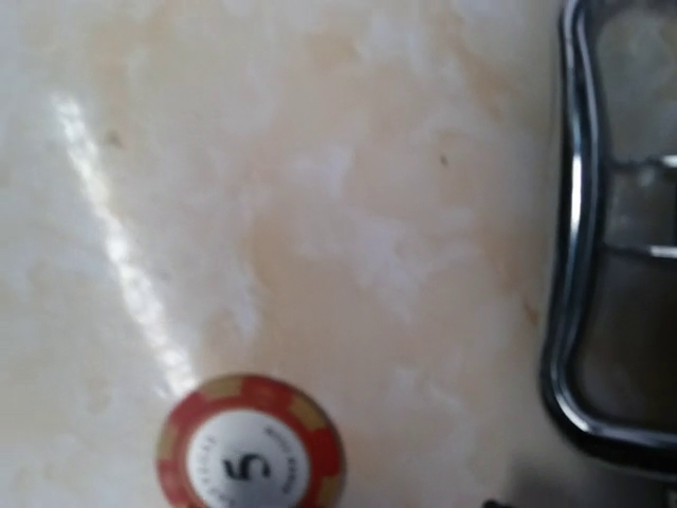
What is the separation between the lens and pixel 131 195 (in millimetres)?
111

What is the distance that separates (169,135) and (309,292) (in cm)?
4.5

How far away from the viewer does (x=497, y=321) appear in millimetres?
111

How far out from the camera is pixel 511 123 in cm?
10.9

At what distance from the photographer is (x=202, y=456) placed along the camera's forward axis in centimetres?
11.2

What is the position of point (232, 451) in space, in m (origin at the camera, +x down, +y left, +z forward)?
(0.043, 0.022, 0.112)

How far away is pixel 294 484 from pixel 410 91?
0.088 m

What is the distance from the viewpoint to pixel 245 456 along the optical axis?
11.2 centimetres

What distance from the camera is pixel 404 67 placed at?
109 mm

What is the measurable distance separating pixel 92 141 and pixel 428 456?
0.100 meters

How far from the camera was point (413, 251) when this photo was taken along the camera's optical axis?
11.0cm

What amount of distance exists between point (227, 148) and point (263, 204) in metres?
0.014

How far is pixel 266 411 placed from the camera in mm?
111

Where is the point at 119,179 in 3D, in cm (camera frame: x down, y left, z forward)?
(-1.6, 4.6, 11.1)

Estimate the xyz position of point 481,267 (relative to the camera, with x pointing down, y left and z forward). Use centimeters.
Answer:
(0.3, -3.1, 11.0)

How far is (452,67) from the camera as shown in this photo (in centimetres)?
10.9
